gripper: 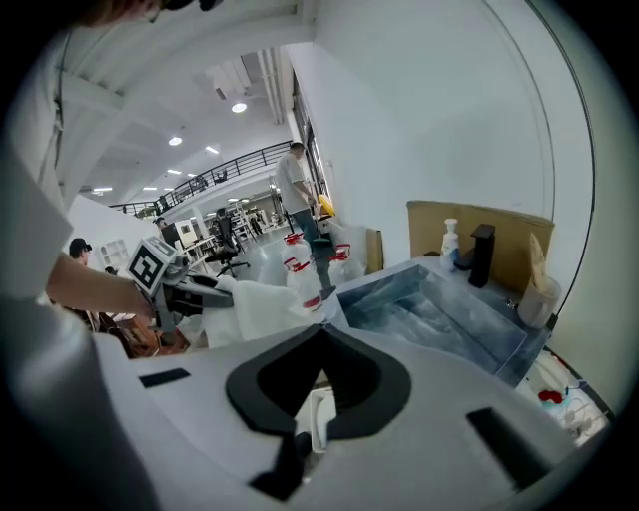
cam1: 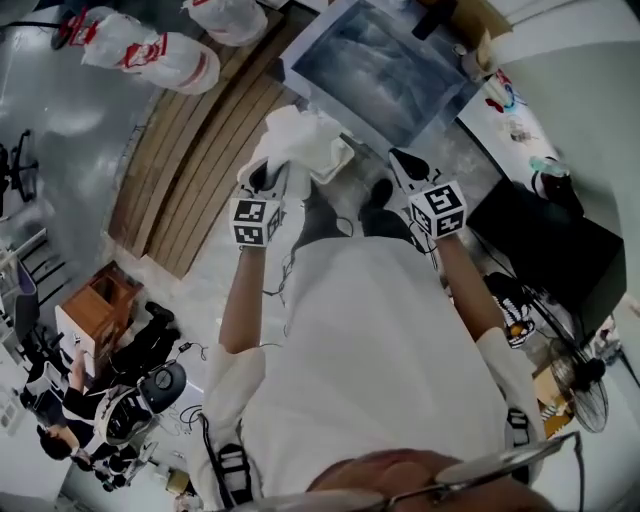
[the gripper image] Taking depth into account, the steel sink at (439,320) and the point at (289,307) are 49.6 cm apart.
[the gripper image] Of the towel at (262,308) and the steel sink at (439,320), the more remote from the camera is the steel sink.
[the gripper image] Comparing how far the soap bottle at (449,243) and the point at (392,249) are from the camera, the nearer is the soap bottle at (449,243).
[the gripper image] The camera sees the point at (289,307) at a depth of 24.5 cm.
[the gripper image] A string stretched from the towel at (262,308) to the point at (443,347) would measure 49.3 cm.
